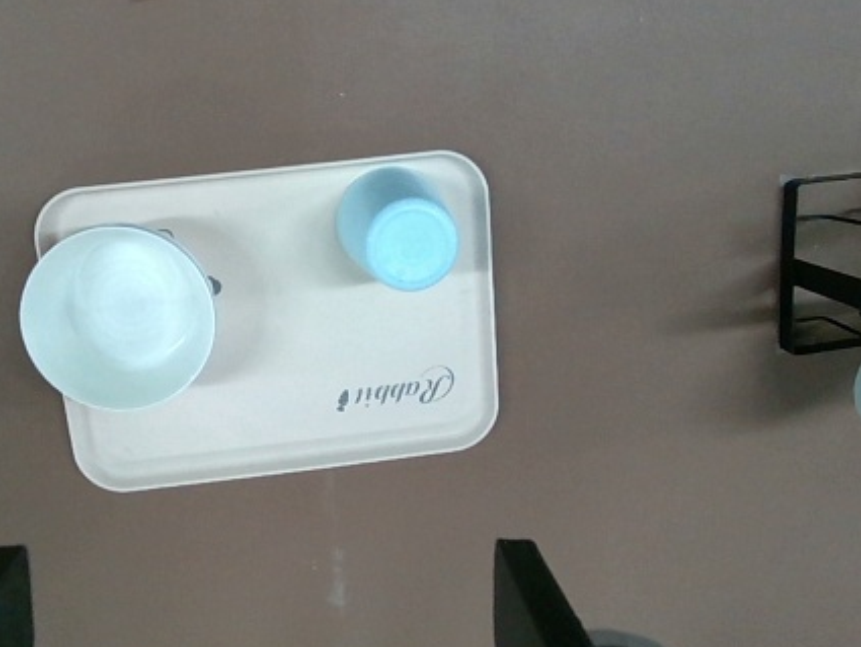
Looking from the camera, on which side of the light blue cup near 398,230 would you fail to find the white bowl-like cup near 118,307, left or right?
right
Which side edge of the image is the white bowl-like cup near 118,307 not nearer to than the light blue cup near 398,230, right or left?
right
